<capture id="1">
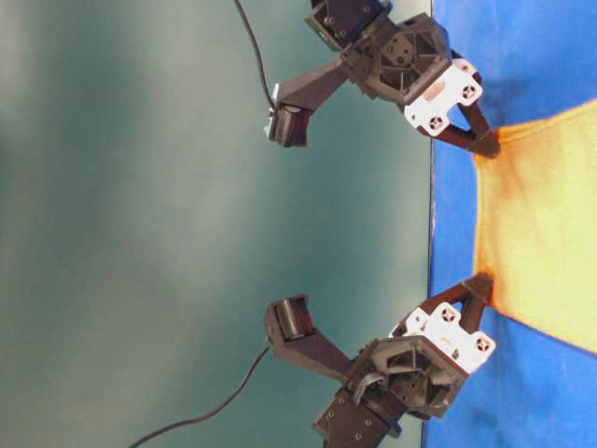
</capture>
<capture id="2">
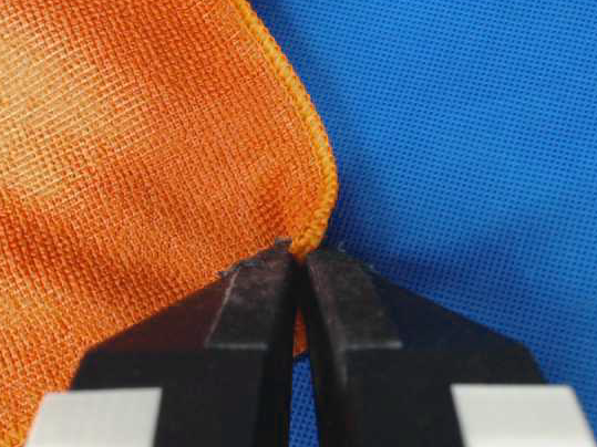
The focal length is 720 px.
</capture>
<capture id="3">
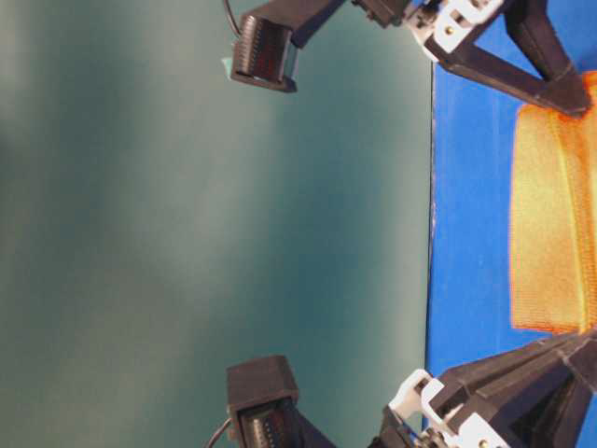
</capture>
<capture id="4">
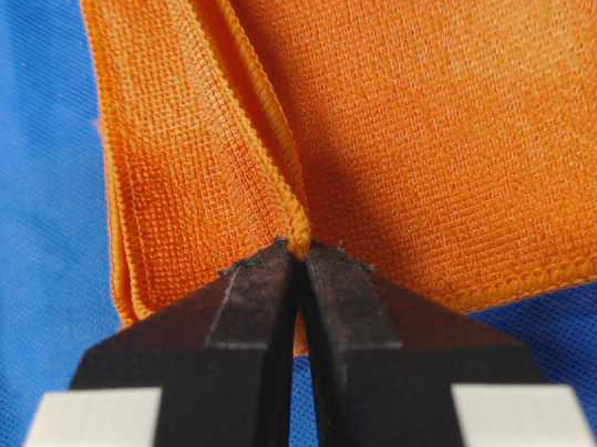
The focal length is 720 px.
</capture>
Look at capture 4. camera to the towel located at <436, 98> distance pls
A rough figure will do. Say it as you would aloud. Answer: seventeen centimetres
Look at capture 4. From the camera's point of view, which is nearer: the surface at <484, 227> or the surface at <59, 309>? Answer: the surface at <484, 227>
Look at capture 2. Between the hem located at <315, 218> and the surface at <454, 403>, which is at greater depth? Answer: the hem located at <315, 218>
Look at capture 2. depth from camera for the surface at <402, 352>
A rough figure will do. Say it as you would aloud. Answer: ten centimetres
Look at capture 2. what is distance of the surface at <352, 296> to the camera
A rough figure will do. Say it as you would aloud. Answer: twelve centimetres
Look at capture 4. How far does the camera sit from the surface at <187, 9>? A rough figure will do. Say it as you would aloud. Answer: eighteen centimetres
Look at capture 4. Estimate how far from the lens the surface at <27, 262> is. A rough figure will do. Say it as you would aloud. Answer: twenty centimetres
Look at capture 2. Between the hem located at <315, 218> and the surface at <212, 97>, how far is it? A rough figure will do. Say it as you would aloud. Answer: five centimetres
